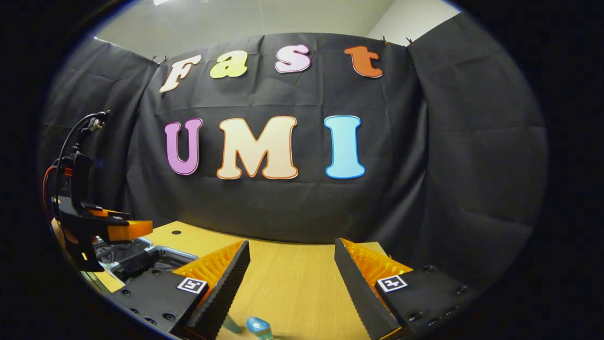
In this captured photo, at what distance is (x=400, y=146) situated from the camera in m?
0.726

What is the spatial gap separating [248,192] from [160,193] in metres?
0.600

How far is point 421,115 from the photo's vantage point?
718 mm

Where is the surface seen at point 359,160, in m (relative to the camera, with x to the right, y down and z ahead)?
(0.255, -0.049, 0.731)

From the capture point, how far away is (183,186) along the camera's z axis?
73.5 centimetres

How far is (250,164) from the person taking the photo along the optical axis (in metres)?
0.727

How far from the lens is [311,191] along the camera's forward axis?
28.67 inches

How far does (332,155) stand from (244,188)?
0.418 metres

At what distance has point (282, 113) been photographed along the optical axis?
760mm

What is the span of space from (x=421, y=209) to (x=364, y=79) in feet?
2.734

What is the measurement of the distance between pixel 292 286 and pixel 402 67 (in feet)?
4.294

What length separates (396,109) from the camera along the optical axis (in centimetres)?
72.0

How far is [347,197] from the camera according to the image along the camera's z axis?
720mm

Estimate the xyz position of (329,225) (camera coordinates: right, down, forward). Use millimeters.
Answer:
(126, 284, 734)

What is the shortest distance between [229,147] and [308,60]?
67.1 cm

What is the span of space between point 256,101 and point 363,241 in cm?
95.0

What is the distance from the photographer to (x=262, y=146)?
736mm

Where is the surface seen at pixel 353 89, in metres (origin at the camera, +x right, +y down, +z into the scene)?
(0.260, -0.454, 0.748)
